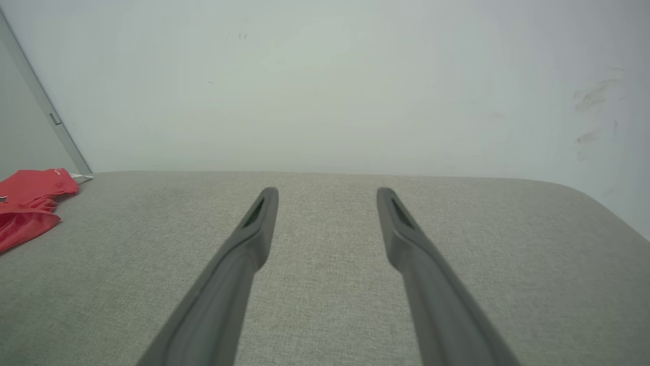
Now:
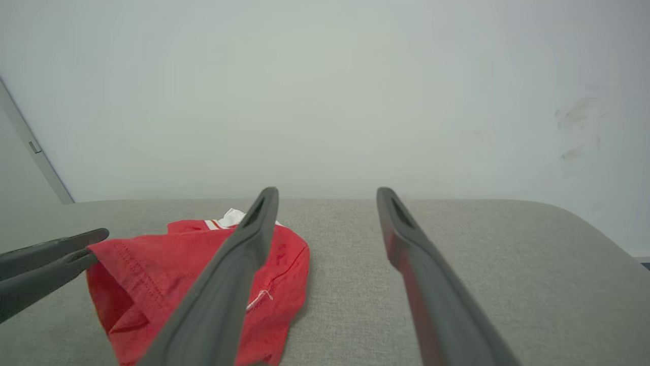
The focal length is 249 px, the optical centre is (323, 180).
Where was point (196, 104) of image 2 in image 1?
[213, 77]
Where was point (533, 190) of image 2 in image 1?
[546, 173]
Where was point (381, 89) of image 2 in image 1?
[399, 65]
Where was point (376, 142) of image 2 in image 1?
[391, 119]
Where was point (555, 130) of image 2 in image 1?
[573, 112]
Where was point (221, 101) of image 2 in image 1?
[238, 74]
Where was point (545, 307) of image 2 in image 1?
[554, 273]
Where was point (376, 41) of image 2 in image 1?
[396, 15]
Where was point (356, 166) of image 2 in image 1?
[370, 143]
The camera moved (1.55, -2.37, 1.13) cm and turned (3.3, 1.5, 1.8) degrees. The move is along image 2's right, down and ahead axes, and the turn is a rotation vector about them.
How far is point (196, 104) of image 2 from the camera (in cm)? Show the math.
In image 1: (213, 77)
Lens distortion: small
With the camera's turn undone = (213, 77) rotated by (-3.3, -1.5, -1.8) degrees = (205, 96)
Disparity in x = 205 - 196 = 9 px, too small to triangulate
Depth by eye: about 57.7 cm
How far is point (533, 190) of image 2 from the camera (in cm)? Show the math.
In image 1: (546, 173)
Lens distortion: too large to triangulate
Depth by eye: about 57.1 cm
